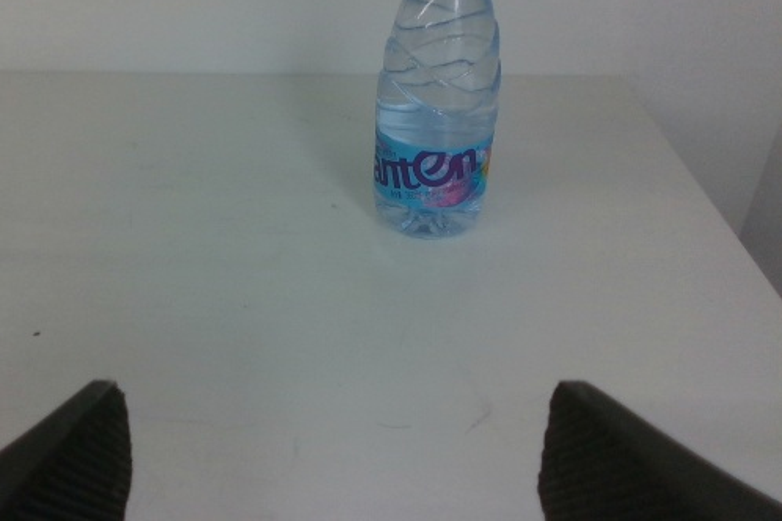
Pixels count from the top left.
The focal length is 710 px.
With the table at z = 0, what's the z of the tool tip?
5.6 inches

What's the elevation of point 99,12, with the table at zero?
2.0 inches

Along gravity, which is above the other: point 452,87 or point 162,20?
point 452,87

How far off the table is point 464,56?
4.3 inches

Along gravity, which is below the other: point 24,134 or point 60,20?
point 24,134

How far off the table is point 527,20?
1.8 inches

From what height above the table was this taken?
9.3 inches

